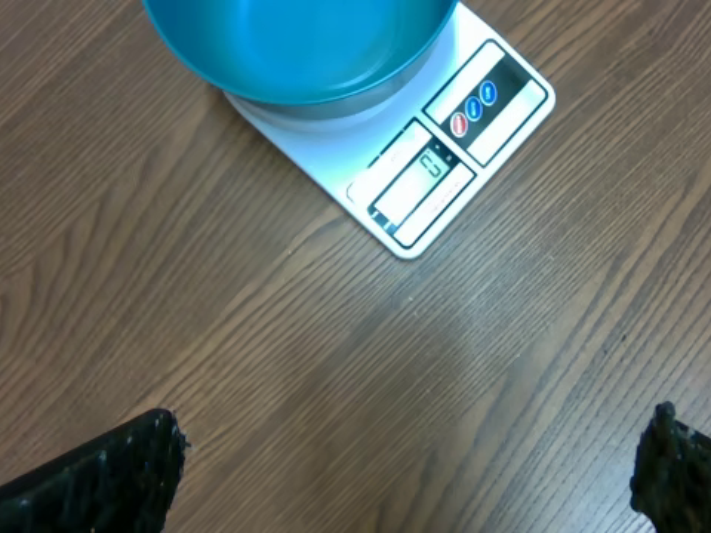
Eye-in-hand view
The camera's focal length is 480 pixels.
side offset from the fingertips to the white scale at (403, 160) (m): left: 0.008
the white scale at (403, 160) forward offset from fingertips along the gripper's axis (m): 0.238
